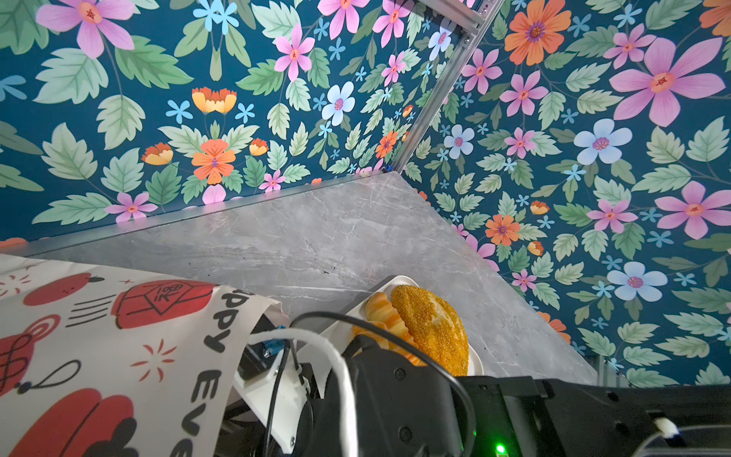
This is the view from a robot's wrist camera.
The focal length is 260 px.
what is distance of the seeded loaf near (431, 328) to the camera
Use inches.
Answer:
16.7
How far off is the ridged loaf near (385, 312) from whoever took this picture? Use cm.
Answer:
42.8
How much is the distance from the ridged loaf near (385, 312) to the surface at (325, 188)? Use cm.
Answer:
33.0
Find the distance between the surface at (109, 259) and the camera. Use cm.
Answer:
34.8
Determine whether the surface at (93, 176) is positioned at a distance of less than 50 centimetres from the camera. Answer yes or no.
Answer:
Yes
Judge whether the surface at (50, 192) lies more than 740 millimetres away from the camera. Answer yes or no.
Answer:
No
